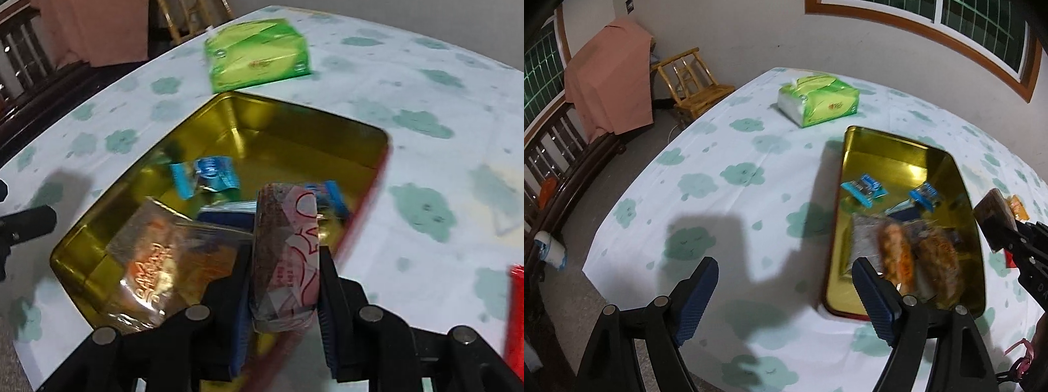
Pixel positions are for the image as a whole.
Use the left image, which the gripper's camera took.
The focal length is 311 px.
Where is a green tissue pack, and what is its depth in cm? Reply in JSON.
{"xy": [258, 56], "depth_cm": 37.3}
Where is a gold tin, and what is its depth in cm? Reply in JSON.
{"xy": [304, 121], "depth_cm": 27.7}
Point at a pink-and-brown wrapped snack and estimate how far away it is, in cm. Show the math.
Position in the image: (286, 252)
Edges: (252, 257), (319, 260)
Size in pixels = √((319 − 252)² + (260 − 257)²) = 67 px
Actual size ≈ 2.3 cm
Depth = focal length × actual size ÷ size in pixels = 311 × 2.3 ÷ 67 = 10.7 cm
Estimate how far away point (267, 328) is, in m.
0.098
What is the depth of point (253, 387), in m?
0.129
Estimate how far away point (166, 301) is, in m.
0.177
